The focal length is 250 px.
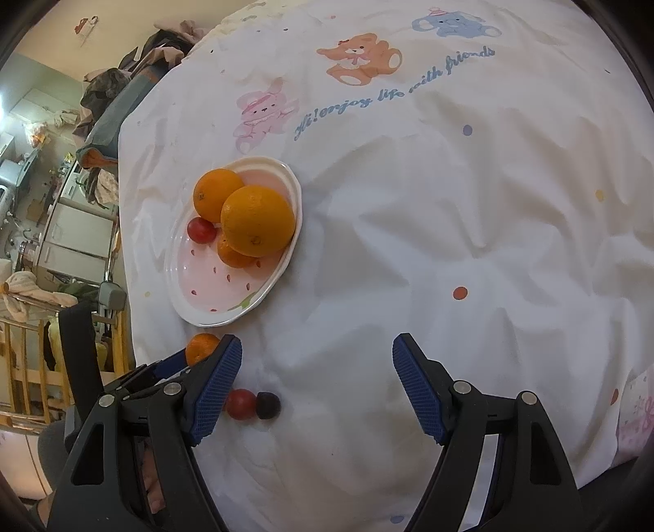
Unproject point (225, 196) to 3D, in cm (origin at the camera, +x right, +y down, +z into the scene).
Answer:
(-9.6, -8.0, 24.5)

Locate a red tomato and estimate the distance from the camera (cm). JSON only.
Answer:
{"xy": [241, 403], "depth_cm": 18.7}

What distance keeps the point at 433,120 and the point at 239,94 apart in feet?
1.110

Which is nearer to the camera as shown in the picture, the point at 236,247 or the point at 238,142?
the point at 236,247

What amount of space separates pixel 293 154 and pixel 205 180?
0.330 ft

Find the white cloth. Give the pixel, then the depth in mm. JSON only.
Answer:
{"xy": [450, 205], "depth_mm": 163}

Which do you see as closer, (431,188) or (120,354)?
(431,188)

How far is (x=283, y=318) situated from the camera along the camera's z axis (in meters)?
0.212

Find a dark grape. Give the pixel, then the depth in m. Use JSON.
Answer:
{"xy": [268, 405], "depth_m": 0.183}

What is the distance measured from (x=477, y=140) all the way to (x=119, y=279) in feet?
7.656

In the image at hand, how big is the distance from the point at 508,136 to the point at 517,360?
162 millimetres

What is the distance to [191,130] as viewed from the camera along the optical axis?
0.378m

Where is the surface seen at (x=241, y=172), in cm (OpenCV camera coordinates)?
(-8.9, -11.9, 27.3)

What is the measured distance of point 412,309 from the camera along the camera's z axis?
15.2 cm

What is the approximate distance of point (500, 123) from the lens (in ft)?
0.441

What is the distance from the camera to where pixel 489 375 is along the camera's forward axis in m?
0.112

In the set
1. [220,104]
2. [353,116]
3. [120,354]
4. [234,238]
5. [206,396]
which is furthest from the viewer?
[120,354]

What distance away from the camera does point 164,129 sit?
1.381 ft

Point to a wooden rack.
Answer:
(25, 368)

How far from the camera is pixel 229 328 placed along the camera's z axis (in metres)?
0.236

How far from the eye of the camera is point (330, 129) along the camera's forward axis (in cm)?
22.2
